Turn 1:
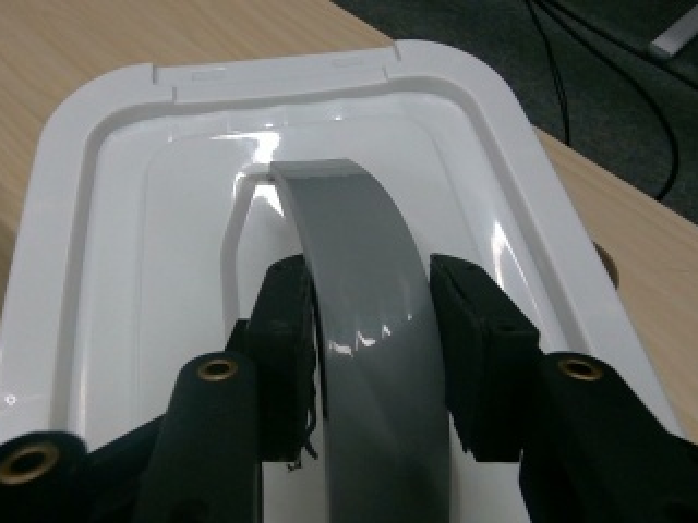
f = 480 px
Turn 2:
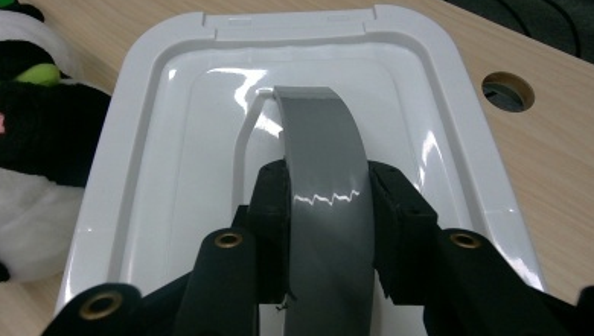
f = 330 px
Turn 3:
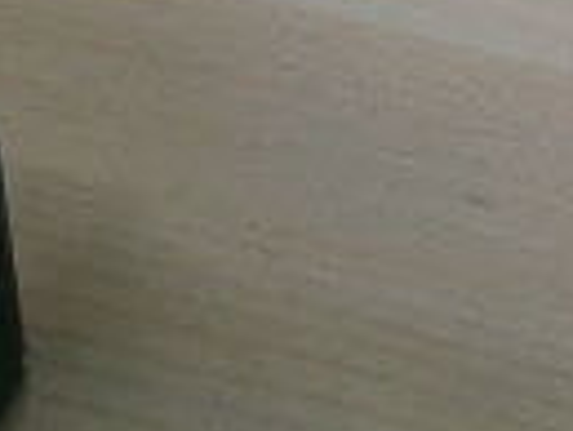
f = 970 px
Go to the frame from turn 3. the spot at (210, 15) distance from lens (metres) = 0.115
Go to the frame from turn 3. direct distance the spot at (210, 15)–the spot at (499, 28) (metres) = 0.034
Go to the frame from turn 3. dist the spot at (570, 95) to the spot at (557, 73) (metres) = 0.003
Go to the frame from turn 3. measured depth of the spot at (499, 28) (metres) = 0.111
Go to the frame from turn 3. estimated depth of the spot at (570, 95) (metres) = 0.107
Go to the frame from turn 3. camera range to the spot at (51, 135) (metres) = 0.111
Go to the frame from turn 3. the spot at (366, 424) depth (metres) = 0.096
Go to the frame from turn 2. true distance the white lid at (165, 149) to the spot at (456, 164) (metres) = 0.131
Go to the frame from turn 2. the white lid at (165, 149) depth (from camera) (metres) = 0.154
